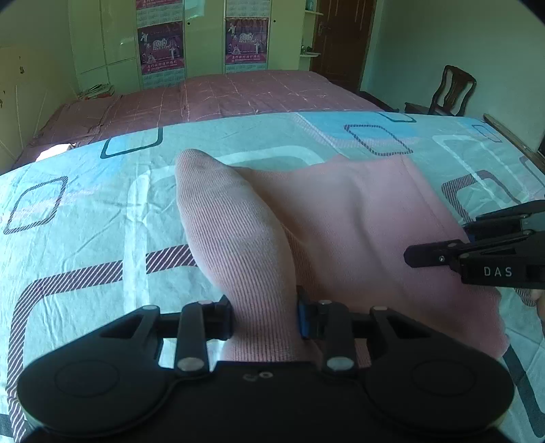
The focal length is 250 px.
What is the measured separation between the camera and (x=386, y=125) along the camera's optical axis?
453 millimetres

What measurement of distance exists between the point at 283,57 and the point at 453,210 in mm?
2326

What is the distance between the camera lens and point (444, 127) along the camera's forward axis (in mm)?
504

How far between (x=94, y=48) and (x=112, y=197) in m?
2.164

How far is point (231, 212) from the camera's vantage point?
0.528 feet

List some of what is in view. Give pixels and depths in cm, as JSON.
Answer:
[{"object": "bed", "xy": [238, 95], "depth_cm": 115.5}, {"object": "pink garment", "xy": [340, 218], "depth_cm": 22.4}, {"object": "patterned sheet", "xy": [85, 204], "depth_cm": 25.3}, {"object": "wooden chair", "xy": [453, 90], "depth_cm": 163.5}]

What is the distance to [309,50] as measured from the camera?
2.253 meters

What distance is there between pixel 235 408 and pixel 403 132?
1.795 ft

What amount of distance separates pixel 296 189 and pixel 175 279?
14.5cm

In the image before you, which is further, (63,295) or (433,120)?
(433,120)

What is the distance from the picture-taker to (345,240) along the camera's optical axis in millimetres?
207

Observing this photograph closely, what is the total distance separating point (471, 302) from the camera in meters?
0.170

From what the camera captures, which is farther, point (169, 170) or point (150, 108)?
point (150, 108)

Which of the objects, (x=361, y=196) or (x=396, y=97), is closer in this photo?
(x=361, y=196)

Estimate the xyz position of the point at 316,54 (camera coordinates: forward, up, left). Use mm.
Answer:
(2209, 1911, -536)

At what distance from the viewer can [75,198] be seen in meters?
0.259

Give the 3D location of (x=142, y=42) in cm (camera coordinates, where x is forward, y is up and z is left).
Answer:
(144.9, 154.7, 101.8)

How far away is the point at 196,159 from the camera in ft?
0.695
